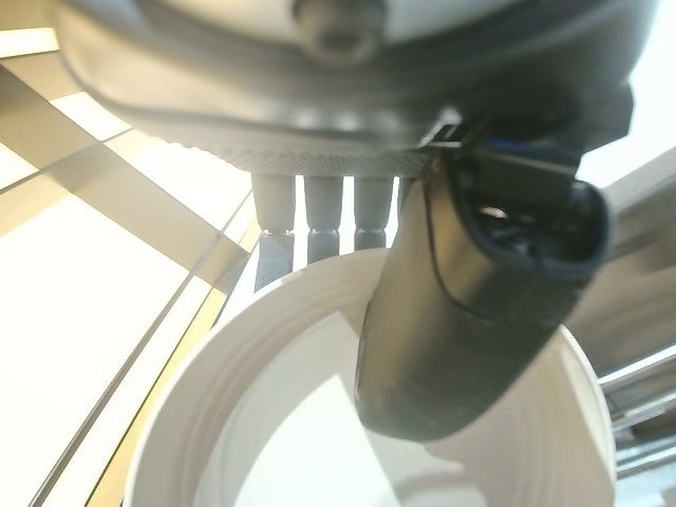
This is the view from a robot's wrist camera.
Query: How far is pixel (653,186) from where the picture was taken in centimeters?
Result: 12.9 cm
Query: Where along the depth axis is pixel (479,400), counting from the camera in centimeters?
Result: 6.9 cm
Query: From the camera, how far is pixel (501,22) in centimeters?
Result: 4.2 cm
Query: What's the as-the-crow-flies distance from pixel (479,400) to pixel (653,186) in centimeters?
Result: 12.7 cm
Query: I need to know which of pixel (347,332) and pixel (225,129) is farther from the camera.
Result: pixel (347,332)
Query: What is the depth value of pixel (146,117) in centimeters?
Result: 5.6 cm
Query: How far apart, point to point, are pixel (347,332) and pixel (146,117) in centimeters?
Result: 8.5 cm
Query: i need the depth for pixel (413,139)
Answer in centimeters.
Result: 6.1 cm
